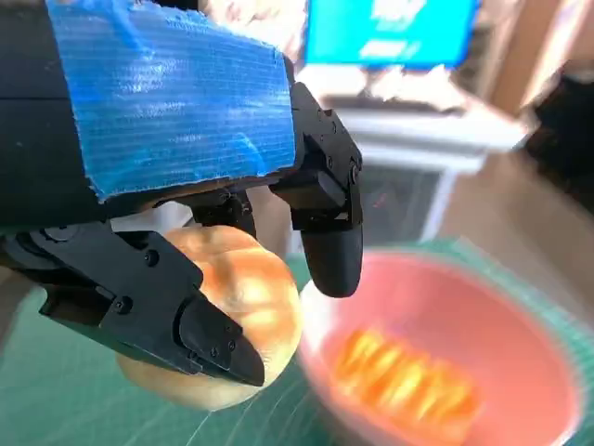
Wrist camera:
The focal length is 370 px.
Not the pixel distance, the real one: how far is the spot at pixel <346, 261> from the spot at pixel <323, 209>? Use a full sentence.
Taking depth into account, the spot at pixel <346, 261> and the spot at pixel <323, 209> are 3 cm apart.
Who is nearer to the camera, the spot at pixel <299, 358> or the spot at pixel <310, 30>? Use a full sentence.
Comparing the spot at pixel <299, 358> with the spot at pixel <310, 30>, the nearer to the camera is the spot at pixel <299, 358>.
Give me the depth of the spot at pixel <323, 209>. Use a full sentence.
Measured from the camera, the spot at pixel <323, 209> is 14 cm away.
